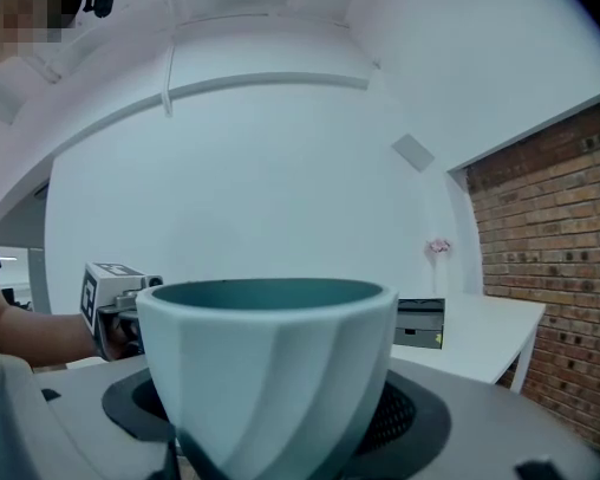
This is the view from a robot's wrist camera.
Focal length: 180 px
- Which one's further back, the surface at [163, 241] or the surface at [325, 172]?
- the surface at [325, 172]
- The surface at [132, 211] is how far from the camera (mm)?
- 615mm
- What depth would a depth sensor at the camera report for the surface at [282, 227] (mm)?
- 754mm
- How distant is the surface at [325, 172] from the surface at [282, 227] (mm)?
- 340mm
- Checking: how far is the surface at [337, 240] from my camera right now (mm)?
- 799mm
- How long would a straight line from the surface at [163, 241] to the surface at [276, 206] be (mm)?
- 522mm
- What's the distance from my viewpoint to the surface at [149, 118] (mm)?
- 680mm
